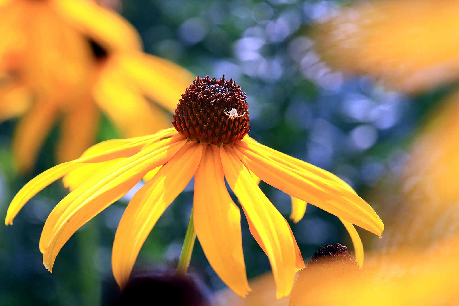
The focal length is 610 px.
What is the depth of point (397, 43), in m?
0.189
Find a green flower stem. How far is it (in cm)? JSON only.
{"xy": [186, 248], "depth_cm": 13.1}
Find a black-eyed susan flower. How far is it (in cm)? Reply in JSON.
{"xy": [214, 206], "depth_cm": 12.5}
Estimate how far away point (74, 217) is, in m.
0.123
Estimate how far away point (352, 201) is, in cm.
13.2
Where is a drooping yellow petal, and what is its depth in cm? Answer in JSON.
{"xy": [262, 220], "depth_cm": 12.3}
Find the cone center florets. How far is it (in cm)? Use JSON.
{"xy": [212, 111], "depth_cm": 15.0}
